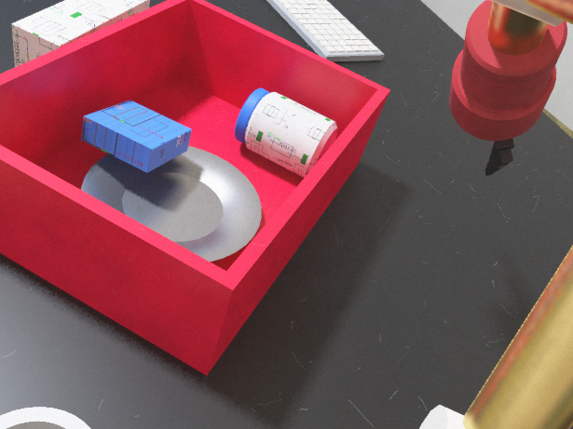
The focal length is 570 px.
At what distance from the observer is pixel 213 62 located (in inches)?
30.88

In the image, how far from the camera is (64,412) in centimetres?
41.3

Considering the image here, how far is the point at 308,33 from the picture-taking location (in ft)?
3.350

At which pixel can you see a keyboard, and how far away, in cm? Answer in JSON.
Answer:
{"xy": [316, 20], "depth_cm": 106.3}

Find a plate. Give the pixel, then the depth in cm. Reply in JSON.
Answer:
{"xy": [183, 200], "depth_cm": 63.5}

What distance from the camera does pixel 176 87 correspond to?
805 mm

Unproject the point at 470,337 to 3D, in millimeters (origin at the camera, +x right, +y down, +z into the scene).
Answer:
(199, 133, 606)

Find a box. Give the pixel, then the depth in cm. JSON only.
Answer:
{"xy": [136, 135], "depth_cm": 59.9}

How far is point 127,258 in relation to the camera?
448mm

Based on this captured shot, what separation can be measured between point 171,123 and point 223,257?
0.178m

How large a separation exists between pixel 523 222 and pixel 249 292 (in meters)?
0.478

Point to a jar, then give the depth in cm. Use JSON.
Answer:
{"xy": [284, 131], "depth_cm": 68.1}

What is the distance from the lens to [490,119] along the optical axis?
471mm

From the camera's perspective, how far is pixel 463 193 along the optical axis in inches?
31.70

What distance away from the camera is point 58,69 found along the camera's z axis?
57.8cm

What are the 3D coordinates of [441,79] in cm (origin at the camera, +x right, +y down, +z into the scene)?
(28.7, -25.0, 106.0)

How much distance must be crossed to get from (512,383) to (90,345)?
0.359 m

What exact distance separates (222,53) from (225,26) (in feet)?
0.122
